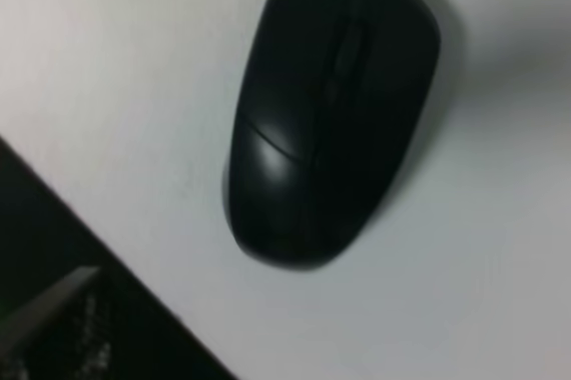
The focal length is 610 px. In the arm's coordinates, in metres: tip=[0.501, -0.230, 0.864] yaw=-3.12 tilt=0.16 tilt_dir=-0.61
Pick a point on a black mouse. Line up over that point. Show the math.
Black mouse: pixel (344, 57)
Spot straight below the gripper: (353, 182)
Offset right in the image ≈ -0.004 m
Offset up in the image ≈ 0.039 m
Image right, in the arm's axes = (cos(yaw), sin(yaw)) = (cos(-3.12), sin(-3.12)) = (-1.000, -0.022)
Image up, in the arm's axes = (-sin(yaw), cos(yaw)) = (0.022, -1.000)
Move = offset right × image right + offset up × image up = -0.004 × (-1.000, -0.022) + 0.039 × (0.022, -1.000) = (0.005, -0.039) m
Target = tip + move = (0.501, -0.230) + (0.005, -0.039) = (0.506, -0.269) m
Distance to move = √(0.005² + (-0.039)²) = 0.039 m
Lined up before moving (within 0.02 m)? 0.039 ≥ 0.02, so no
